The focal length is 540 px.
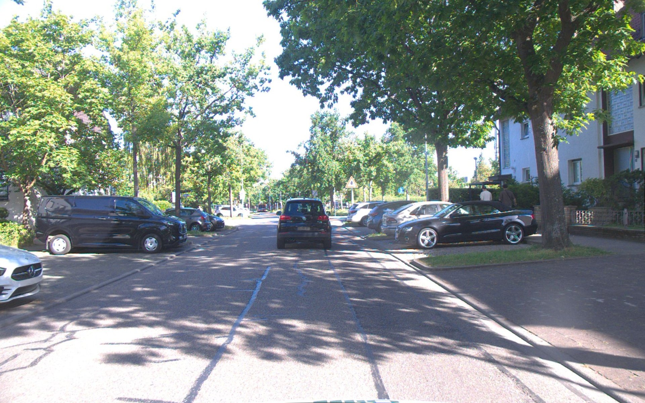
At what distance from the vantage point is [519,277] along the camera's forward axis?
10.2 metres

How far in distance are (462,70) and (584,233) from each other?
755 cm

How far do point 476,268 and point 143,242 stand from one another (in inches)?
467

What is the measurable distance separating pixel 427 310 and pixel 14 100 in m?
20.4

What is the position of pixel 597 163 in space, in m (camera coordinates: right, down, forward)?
(12.87, -1.59, 25.87)

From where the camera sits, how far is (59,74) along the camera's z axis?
2018 centimetres

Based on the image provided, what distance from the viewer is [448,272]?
38.2 ft

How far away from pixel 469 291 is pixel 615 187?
768 inches

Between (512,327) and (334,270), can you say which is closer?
(512,327)

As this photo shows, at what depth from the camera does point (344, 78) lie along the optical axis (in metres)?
23.8

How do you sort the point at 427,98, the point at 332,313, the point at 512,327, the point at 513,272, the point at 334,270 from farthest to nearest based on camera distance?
the point at 427,98
the point at 334,270
the point at 513,272
the point at 332,313
the point at 512,327

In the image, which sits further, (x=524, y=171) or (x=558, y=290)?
(x=524, y=171)

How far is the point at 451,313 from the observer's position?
761 centimetres

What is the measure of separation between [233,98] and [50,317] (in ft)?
76.8

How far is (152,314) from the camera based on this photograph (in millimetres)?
7999

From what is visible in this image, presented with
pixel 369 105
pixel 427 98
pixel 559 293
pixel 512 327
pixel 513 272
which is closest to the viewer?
pixel 512 327

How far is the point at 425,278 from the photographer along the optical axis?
1104 centimetres

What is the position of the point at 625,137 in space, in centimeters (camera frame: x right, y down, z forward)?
(1324, -256, 2414)

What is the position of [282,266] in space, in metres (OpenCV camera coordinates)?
(-1.11, 1.57, 13.20)

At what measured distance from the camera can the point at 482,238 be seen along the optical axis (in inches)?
678

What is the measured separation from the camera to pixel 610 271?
1030 cm

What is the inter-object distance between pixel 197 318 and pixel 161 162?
34.1 metres

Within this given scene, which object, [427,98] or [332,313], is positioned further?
[427,98]
